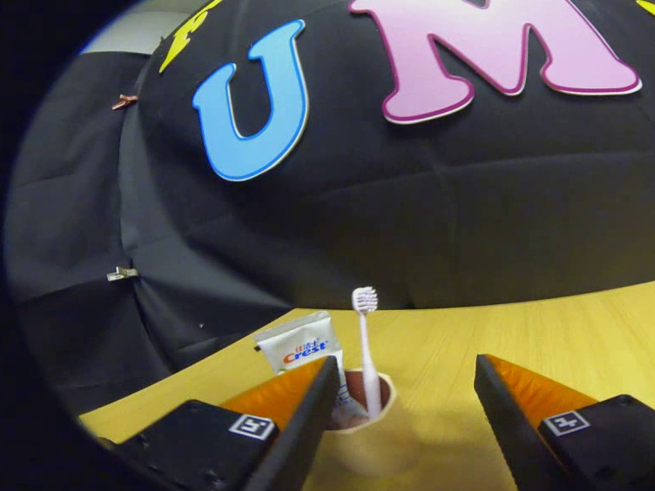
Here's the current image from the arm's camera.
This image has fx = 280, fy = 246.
From the camera, how far is pixel 550,194, in millimetres? 245
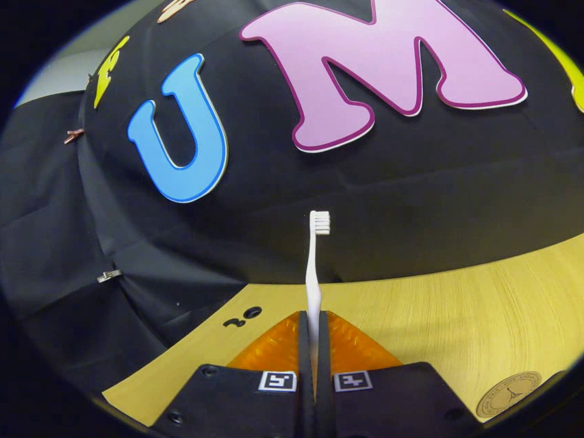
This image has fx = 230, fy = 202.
From the camera, how far is pixel 328,299, in millimetres? 445
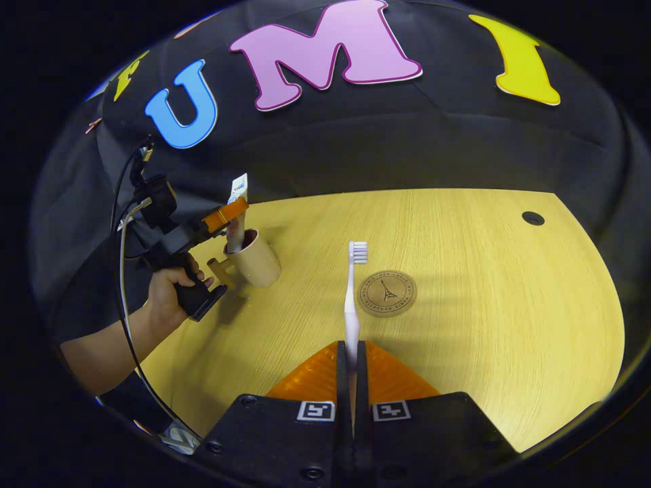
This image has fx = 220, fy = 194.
From the camera, how far is pixel 266,301, in millimetres? 361
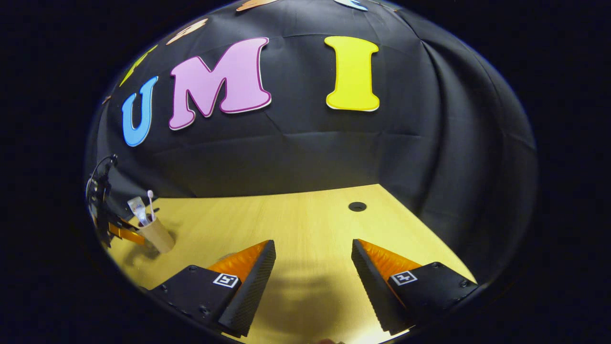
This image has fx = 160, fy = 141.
From the camera, how far is pixel 280,167, in millimetres? 474
